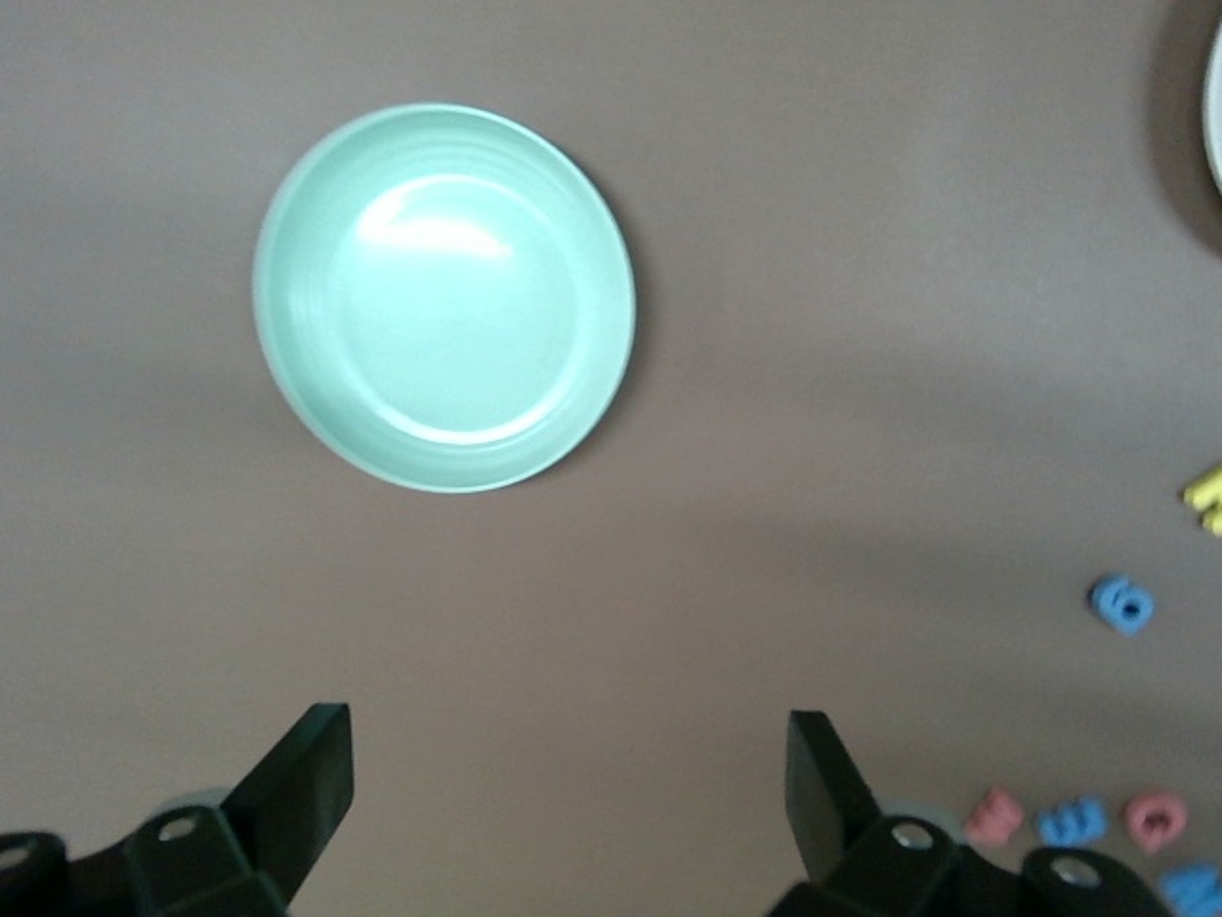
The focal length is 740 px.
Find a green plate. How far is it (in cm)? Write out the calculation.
Pixel: (443, 272)
Opposite edges: (443, 106), (443, 490)
Size in the image = 490 − 106 = 384 px
True size ≈ 19.8 cm
Depth = focal length × true size ÷ size in the image = 740 × 19.8 ÷ 384 = 38.2 cm
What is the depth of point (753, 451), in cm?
42.5
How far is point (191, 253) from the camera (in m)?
0.412
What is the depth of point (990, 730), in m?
0.464
